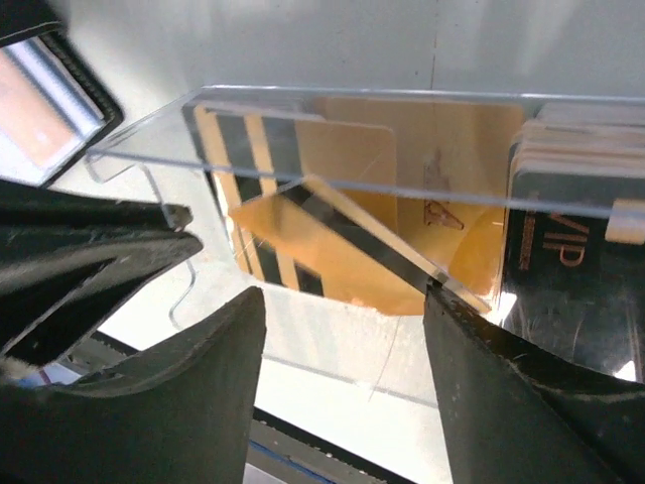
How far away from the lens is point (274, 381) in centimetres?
34.0

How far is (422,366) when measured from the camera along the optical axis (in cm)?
24.7

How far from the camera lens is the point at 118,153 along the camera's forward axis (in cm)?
14.2

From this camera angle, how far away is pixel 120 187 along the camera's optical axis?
10.35 inches

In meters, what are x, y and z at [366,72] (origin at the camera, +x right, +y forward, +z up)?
(0.016, 0.153, 0.060)

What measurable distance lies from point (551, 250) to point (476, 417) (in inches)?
1.98

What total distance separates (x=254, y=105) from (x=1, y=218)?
3.75 inches

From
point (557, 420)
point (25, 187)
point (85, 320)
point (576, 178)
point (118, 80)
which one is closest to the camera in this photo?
point (557, 420)

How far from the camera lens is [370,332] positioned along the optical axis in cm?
24.8

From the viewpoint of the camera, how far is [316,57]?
158 mm

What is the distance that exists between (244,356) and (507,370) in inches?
2.65

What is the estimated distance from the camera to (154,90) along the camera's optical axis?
202mm

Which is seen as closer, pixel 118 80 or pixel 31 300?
pixel 31 300

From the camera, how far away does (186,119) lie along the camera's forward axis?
6.50 inches

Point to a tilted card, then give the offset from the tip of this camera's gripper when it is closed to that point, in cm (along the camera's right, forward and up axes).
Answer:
(338,247), offset (-0.2, -0.7, 1.6)

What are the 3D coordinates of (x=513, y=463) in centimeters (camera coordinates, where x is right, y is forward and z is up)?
(3.1, 6.9, -3.6)

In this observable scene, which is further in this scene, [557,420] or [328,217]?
[328,217]

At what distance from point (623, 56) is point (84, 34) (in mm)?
213
